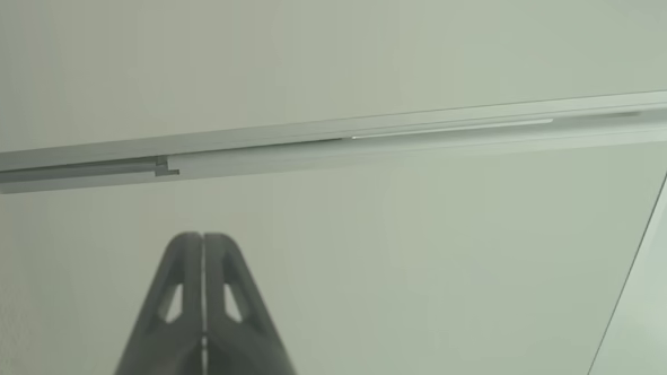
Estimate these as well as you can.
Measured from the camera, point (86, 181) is 757 millimetres away.
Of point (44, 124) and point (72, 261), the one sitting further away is point (72, 261).
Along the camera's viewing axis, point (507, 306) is 1044 millimetres out.
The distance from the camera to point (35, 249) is 788 millimetres.
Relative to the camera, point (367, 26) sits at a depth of 748 millimetres.
